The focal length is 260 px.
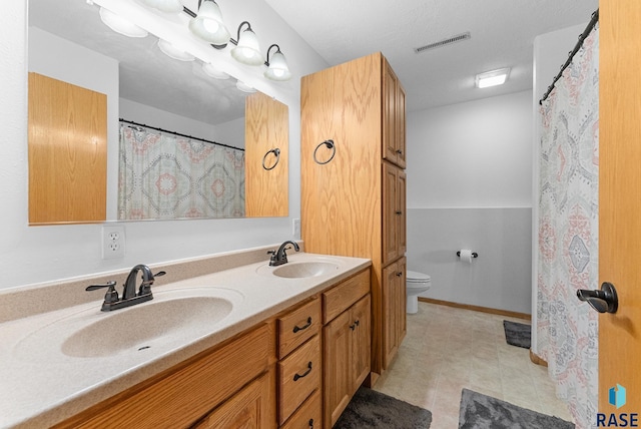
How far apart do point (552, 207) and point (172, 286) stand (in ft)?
7.09

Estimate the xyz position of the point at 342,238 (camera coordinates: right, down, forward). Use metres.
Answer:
(0.14, 0.16, 1.75)

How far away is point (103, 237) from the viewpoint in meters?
0.94

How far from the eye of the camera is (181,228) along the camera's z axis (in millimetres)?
1197

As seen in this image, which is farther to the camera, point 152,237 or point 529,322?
point 529,322

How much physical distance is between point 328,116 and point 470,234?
2256mm

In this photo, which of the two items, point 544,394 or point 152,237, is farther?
point 544,394

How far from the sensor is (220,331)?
0.66 meters

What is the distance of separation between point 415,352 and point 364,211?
130 cm

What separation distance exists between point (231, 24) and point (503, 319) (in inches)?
137

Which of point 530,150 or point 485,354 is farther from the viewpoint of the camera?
point 530,150

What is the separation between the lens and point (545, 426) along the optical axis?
1380 mm

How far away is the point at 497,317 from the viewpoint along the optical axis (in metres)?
2.81

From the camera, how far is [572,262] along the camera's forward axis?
4.13 feet

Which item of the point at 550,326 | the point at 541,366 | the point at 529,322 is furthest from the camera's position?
the point at 529,322

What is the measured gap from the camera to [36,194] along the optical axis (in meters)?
0.80

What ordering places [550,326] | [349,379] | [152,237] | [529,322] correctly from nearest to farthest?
[152,237] → [349,379] → [550,326] → [529,322]

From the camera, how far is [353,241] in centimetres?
171

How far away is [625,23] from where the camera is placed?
1.87 ft

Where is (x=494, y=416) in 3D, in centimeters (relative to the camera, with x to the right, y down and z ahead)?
(95, 111, 144)

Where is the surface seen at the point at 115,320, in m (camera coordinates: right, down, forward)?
(-0.61, 0.31, 0.78)

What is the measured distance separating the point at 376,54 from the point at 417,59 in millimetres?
905

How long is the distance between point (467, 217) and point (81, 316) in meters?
3.33
